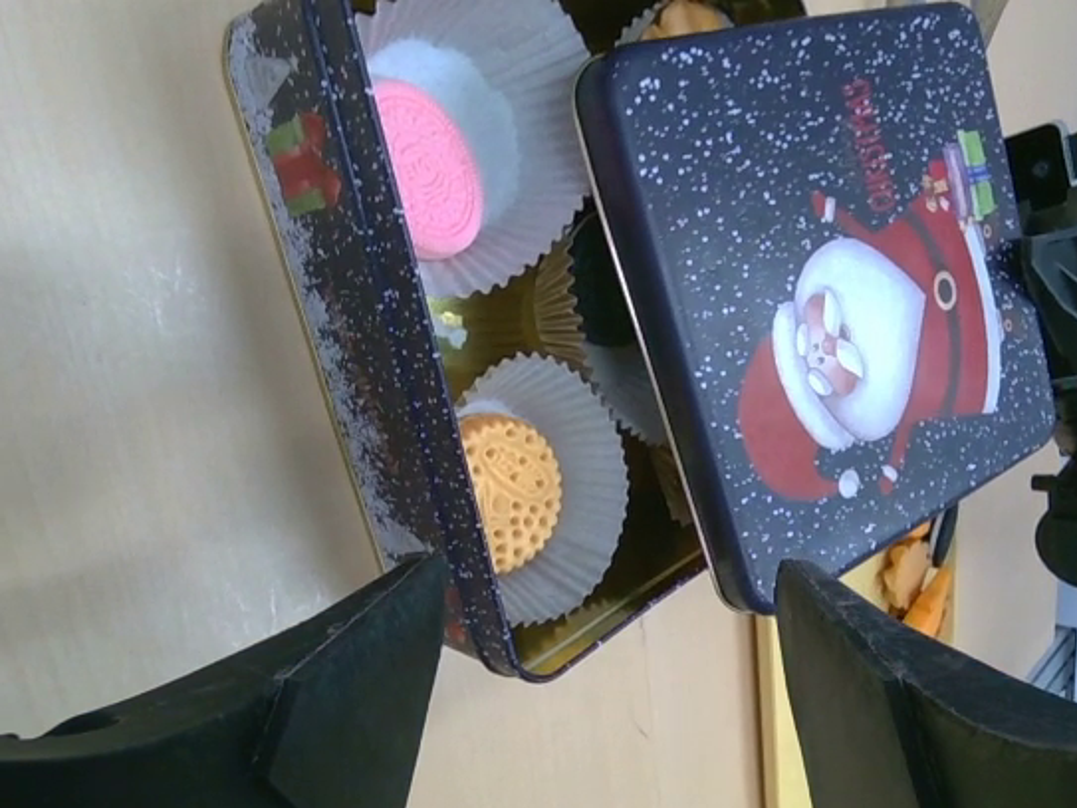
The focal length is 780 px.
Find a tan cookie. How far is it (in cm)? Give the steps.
Position in the image: (518, 481)
Opposite edges: (500, 415), (535, 555)
Span in the image = √((535 − 500)² + (555 − 415)²) = 144 px
Real span ≈ 4.4 cm
Depth = focal length × real span / span in the image = 780 × 4.4 / 144 = 23.8 cm
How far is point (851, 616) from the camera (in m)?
0.11
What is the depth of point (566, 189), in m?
0.22
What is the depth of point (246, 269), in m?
0.18
